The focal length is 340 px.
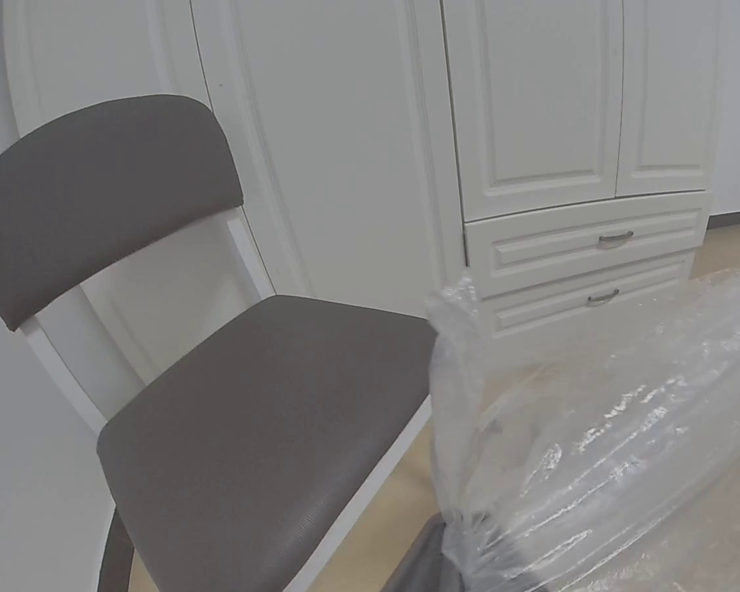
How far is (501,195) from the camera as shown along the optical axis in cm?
65.1

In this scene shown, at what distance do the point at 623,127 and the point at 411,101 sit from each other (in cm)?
48.2

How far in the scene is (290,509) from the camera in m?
0.233

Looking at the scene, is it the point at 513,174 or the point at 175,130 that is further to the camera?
the point at 513,174

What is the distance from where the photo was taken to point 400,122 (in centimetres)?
57.6

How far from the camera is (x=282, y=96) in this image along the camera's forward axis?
0.540 m

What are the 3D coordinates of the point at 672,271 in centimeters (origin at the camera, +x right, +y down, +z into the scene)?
(91.2, -10.8, 78.2)

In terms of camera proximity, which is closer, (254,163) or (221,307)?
(254,163)

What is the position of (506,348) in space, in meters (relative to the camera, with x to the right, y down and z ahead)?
(0.355, 0.135, 0.838)

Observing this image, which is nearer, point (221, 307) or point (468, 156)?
point (468, 156)

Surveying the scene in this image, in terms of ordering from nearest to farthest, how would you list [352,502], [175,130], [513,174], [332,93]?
[352,502], [175,130], [332,93], [513,174]

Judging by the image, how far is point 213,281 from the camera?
670 mm

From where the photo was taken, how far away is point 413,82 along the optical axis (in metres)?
0.546

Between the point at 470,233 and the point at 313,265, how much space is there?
0.320m

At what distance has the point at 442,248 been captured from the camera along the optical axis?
0.695 meters

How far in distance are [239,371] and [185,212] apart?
247 mm

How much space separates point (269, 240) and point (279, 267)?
58 mm

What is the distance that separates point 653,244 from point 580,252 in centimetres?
26.0

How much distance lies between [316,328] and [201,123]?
14.03 inches

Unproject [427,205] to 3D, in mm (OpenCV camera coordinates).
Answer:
(106, -177, 651)

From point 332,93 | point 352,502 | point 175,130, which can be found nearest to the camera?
point 352,502

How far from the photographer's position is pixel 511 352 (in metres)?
0.829

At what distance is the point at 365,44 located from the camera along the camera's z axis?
51.2 centimetres
